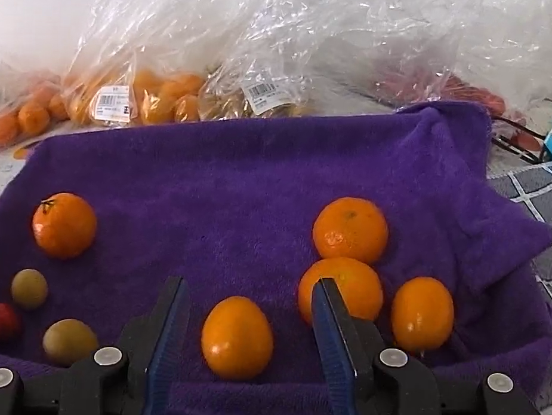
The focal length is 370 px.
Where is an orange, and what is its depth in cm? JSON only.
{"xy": [237, 336], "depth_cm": 14.6}
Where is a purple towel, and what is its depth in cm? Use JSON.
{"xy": [243, 175], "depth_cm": 27.2}
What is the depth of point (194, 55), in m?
0.347
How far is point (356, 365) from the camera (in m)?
0.074
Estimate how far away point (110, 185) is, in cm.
27.0
